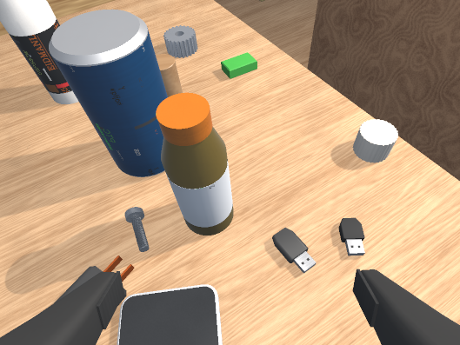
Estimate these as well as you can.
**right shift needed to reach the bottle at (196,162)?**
no

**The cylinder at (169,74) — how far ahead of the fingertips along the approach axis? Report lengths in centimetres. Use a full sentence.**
The cylinder at (169,74) lies ahead of the gripper tips, along the gripper axis, by 23.9 centimetres.

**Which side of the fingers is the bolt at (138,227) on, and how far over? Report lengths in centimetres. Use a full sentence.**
Compared with the fingertips, the bolt at (138,227) sits off to the side by 8.2 centimetres left.

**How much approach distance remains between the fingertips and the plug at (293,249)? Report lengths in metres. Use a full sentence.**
Moving straight along its axis, the tool tip reaches the level of the plug at (293,249) after 0.096 metres.

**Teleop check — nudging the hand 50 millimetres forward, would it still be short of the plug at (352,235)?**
yes

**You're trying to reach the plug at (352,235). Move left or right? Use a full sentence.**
In this image, the plug at (352,235) sits on the gripper's right.

